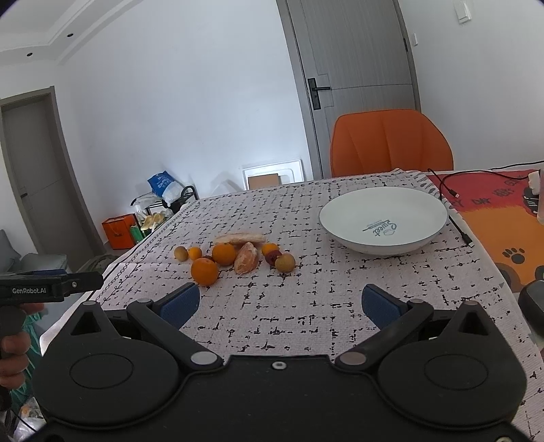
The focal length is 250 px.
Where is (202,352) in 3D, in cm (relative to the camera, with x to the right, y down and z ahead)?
(-2.0, 3.4, 5.8)

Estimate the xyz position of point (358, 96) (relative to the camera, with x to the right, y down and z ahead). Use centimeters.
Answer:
(55.2, -89.9, 155.2)

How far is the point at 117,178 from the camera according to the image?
2.166 meters

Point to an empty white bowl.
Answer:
[383,219]

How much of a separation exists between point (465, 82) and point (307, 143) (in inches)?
46.71

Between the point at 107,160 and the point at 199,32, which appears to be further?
the point at 107,160

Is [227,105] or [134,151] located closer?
[227,105]

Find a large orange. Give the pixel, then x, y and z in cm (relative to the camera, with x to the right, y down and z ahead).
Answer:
[204, 271], at (-10.5, 6.6, 34.3)

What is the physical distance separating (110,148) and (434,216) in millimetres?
2652

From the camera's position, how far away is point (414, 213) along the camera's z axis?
1.261 ft

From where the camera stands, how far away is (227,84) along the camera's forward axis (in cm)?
166.2

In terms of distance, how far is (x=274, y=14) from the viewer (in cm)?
135.6

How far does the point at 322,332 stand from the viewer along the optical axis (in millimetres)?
237

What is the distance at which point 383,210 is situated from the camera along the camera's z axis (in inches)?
16.59

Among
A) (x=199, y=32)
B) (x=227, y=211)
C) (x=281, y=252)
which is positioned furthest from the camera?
(x=199, y=32)

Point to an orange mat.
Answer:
(503,217)

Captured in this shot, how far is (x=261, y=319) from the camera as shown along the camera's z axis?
0.272 meters

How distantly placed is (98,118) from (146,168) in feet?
2.667

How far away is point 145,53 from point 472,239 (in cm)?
243.4

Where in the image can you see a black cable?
[466, 238]

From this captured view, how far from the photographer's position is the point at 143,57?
1.601 m
